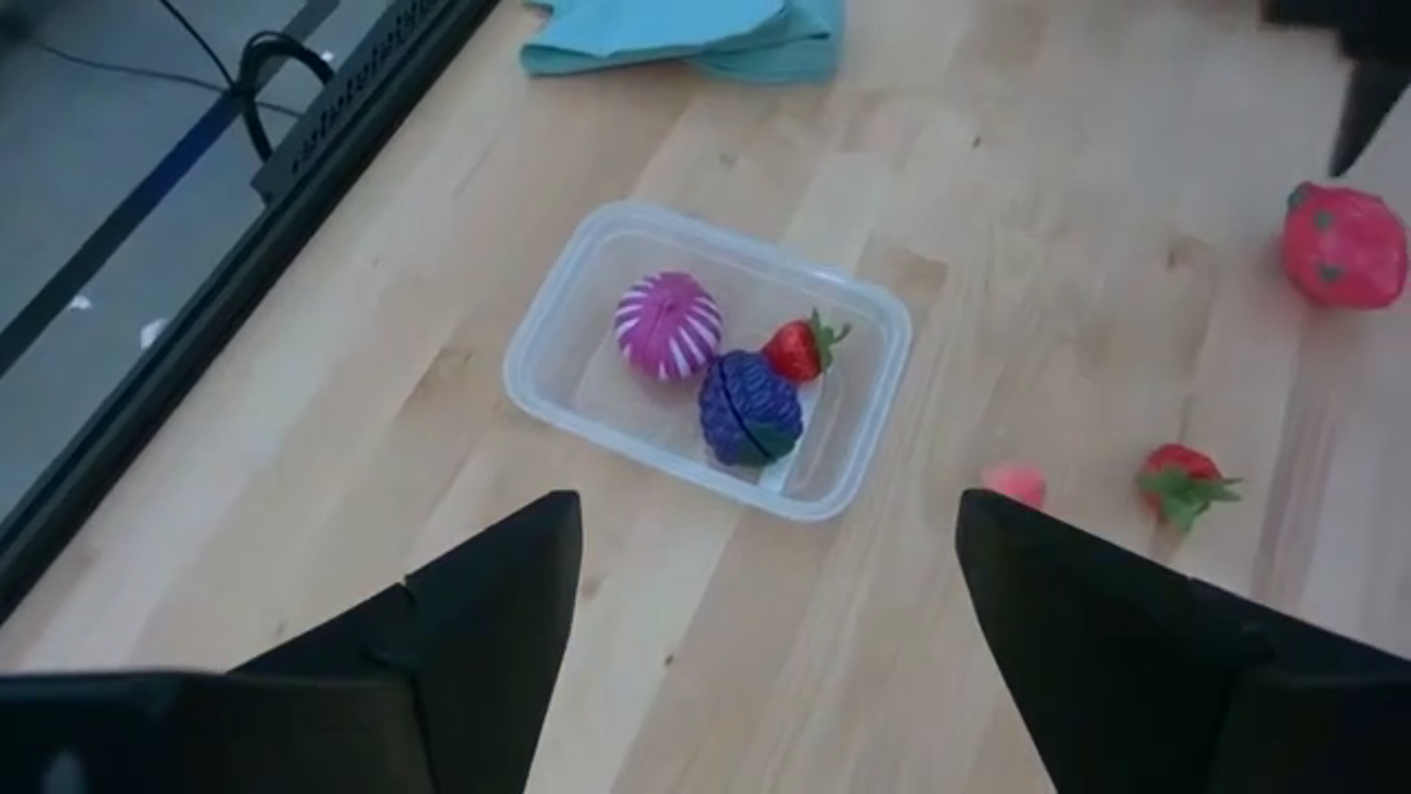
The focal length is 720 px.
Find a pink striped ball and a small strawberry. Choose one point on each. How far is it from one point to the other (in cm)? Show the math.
Pink striped ball: at (669, 312), depth ≈ 35.4 cm
Small strawberry: at (1182, 484), depth ≈ 33.0 cm
Difference across the image ≈ 25.5 cm
Depth difference = 35.4 - 33.0 = 2.4 cm
Straight-line distance = √(difference across the image² + depth difference²) = √(25.5² + 2.4²) = 25.6 cm
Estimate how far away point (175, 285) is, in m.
1.443
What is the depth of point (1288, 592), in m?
0.337
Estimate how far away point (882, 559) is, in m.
0.348
